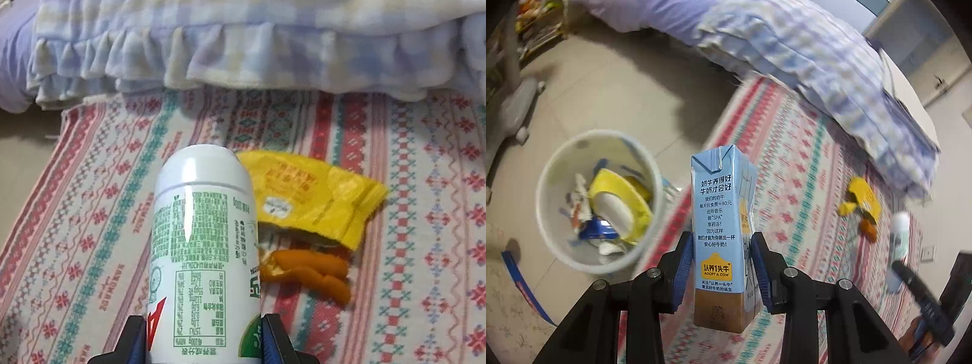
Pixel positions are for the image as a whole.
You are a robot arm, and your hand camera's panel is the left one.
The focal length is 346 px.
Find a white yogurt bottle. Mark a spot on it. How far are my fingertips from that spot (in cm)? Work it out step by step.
Where the fingertips would meet: pixel (210, 321), depth: about 12.9 cm
White yogurt bottle: pixel (203, 270), depth: about 11.0 cm
Forward = object depth - fingertip depth = 11.0 - 12.9 = -1.9 cm
Right of the fingertips: about -0.3 cm
Down from the fingertips: about -2.2 cm
Distance = sqrt(forward^2 + right^2 + down^2) = sqrt((-1.9)^2 + (-0.3)^2 + (-2.2)^2) = 2.9 cm
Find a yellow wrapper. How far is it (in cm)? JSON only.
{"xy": [314, 197], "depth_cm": 23.2}
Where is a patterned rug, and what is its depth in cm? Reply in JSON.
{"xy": [469, 241], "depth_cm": 18.9}
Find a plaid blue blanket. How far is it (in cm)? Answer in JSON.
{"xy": [300, 0], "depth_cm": 21.5}
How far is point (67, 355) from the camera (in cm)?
25.5
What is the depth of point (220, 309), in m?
0.105
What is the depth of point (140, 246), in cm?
28.7
